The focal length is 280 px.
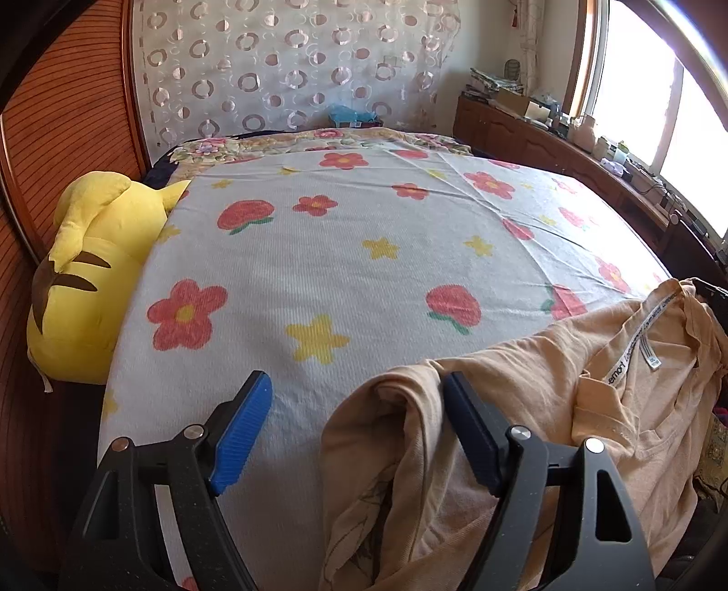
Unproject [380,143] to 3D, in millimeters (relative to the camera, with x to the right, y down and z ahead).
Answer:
(100, -712, 1085)

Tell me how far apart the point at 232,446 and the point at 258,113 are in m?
2.03

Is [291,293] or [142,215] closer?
[291,293]

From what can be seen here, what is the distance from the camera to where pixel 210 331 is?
135 millimetres

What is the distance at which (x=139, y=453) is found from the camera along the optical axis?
5.7cm

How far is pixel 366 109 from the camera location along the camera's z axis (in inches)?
64.53

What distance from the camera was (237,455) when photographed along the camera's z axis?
0.07 m

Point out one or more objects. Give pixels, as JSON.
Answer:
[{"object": "yellow plush toy", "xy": [87, 273]}, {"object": "peach T-shirt", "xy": [637, 409]}]

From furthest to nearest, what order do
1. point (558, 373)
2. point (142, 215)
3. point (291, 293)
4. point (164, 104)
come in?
1. point (164, 104)
2. point (142, 215)
3. point (291, 293)
4. point (558, 373)

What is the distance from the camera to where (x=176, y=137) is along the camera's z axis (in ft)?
4.53

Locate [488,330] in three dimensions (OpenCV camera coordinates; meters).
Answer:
(0.074, 0.014, 0.145)

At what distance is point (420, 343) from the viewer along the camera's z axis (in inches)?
5.43

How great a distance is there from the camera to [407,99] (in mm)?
1615

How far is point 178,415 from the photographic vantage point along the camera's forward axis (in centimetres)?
10.4

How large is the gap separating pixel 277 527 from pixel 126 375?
110mm

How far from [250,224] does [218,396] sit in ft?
0.45

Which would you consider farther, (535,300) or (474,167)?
(474,167)

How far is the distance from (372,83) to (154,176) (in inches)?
61.97
